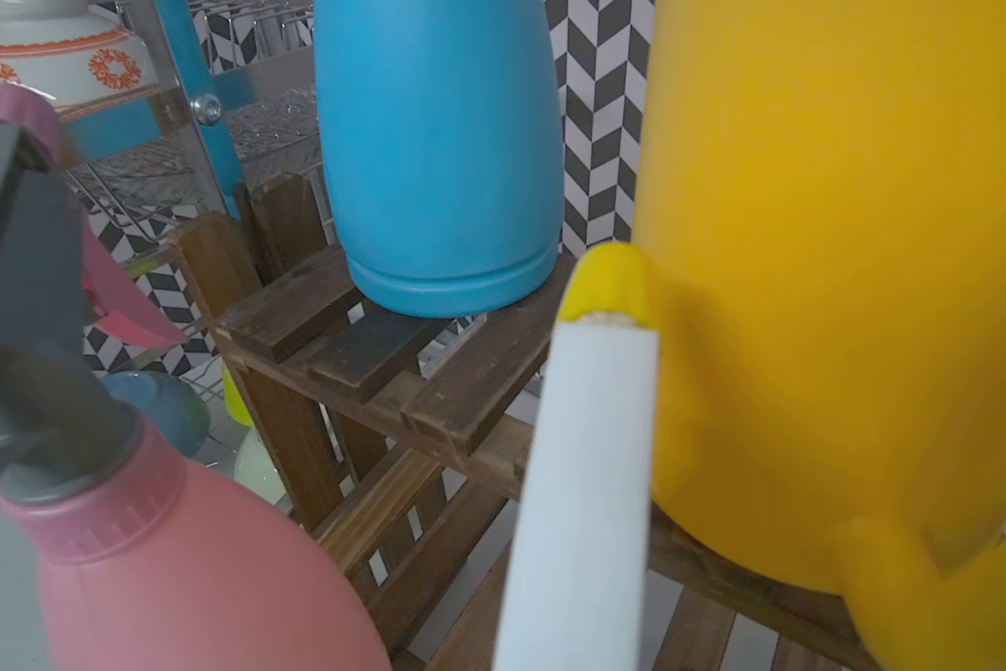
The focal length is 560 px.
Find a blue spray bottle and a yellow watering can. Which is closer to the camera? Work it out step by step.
Blue spray bottle: pixel (430, 73), depth ≈ 15.3 cm
Yellow watering can: pixel (905, 202), depth ≈ 7.9 cm
Compare the depths: 7.9 < 15.3
Closer to the camera: yellow watering can
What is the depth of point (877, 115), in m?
0.076
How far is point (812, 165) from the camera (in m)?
0.084
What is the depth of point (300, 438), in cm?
26.4
